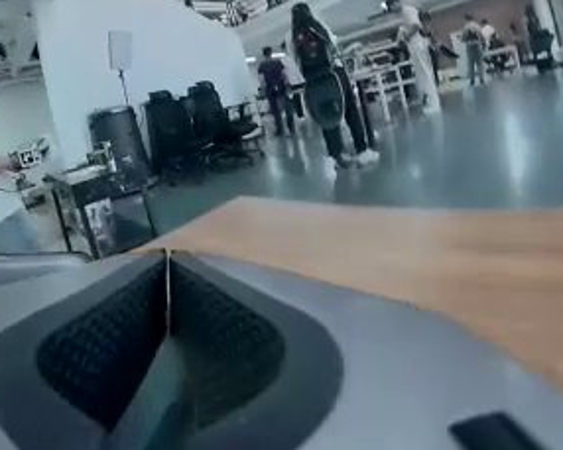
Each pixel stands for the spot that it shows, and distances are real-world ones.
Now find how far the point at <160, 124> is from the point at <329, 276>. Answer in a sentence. The distance is about 336.7 cm.
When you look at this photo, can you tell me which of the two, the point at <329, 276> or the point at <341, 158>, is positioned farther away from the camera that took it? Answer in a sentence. The more distant is the point at <341, 158>.
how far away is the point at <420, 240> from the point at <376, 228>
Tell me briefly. Roughly 12.3 cm.
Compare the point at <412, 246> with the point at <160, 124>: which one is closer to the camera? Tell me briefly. Should be the point at <412, 246>.
